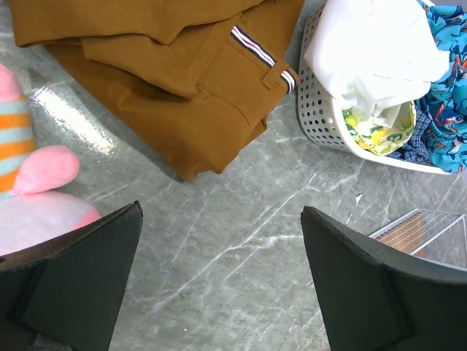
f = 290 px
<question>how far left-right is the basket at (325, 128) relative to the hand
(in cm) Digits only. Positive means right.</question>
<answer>+11.6</answer>
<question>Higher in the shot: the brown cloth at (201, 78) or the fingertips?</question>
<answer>the brown cloth at (201, 78)</answer>
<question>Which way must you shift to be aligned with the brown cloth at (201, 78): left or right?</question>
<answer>left</answer>
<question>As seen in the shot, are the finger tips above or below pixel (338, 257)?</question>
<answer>above</answer>
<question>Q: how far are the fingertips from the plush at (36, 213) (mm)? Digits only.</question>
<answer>125</answer>
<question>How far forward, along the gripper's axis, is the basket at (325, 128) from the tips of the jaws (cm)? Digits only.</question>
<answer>18.7</answer>
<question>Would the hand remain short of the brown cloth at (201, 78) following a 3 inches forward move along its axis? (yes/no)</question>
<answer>yes</answer>
